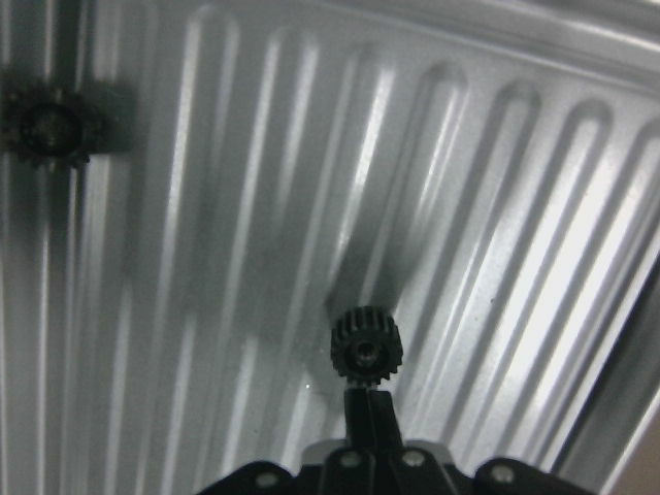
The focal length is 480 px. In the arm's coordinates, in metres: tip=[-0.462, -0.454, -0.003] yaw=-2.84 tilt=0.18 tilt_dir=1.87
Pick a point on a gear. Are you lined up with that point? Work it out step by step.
Gear: pixel (364, 350)
Going straight down, the gripper lands at: (366, 414)
Gap right in the image ≈ 0.000 m
Gap up in the image ≈ 0.029 m
Image right, in the arm's axes = (cos(yaw), sin(yaw)) = (cos(-2.84), sin(-2.84)) = (-0.955, -0.297)
Image up, in the arm's axes = (-sin(yaw), cos(yaw)) = (0.297, -0.955)
Move = gap right × image right + gap up × image up = 0.000 × (-0.955, -0.297) + 0.029 × (0.297, -0.955) = (0.009, -0.028) m
Goal = tip + move = (-0.462, -0.454) + (0.009, -0.028) = (-0.453, -0.482) m
Distance to move = √(0.009² + (-0.028)²) = 0.029 m
Lined up (within 0.02 m)? 0.029 ≥ 0.02, so no
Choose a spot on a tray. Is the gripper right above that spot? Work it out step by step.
Tray: pixel (496, 205)
Going straight down, the gripper lands at: (366, 414)
Gap right in the image ≈ 0.038 m
Gap up in the image ≈ 0.072 m
Image right, in the arm's axes = (cos(yaw), sin(yaw)) = (cos(-2.84), sin(-2.84)) = (-0.955, -0.297)
Image up, in the arm's axes = (-sin(yaw), cos(yaw)) = (0.297, -0.955)
Move = gap right × image right + gap up × image up = 0.038 × (-0.955, -0.297) + 0.072 × (0.297, -0.955) = (-0.015, -0.080) m
Goal = tip + move = (-0.462, -0.454) + (-0.015, -0.080) = (-0.477, -0.534) m
Distance to move = √((-0.015)² + (-0.080)²) = 0.081 m
Lined up (within 0.02 m)? 0.081 ≥ 0.02, so no
